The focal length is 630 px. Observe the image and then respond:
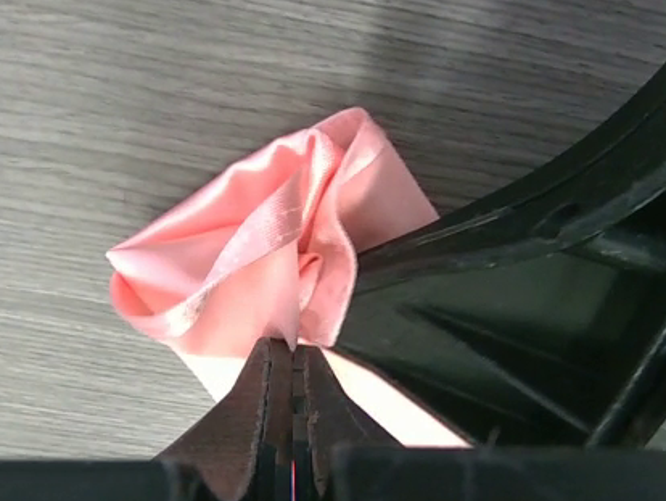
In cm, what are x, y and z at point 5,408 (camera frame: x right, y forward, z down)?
(-10.5, 19.5, 5.1)

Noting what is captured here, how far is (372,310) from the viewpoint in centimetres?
15.1

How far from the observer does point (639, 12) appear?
16.2 cm

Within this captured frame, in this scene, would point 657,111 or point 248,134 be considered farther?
point 248,134

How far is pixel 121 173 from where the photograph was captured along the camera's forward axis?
0.552 ft

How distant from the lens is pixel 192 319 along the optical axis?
153 millimetres

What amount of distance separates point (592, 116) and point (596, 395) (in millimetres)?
79

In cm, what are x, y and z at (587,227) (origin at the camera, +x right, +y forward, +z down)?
(4.2, 10.7, -0.4)

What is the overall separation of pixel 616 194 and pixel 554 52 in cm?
7.5

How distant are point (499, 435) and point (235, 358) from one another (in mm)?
65

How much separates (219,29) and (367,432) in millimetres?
109

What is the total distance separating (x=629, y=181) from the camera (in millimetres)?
101

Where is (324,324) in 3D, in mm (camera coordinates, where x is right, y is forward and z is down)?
(-2, 152, 18)

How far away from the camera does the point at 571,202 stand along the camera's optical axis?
0.376 feet

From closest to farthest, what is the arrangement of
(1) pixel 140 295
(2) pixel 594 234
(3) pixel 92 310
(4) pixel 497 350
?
(2) pixel 594 234 → (4) pixel 497 350 → (1) pixel 140 295 → (3) pixel 92 310

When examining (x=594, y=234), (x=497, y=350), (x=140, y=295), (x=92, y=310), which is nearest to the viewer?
(x=594, y=234)

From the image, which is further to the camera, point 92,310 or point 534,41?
point 92,310

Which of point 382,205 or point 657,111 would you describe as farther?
point 382,205

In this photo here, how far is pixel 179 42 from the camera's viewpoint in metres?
0.157

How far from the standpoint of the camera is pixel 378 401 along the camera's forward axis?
0.162 metres

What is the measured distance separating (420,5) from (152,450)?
158 millimetres

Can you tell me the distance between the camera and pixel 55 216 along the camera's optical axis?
172 millimetres

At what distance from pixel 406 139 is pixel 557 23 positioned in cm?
4.6
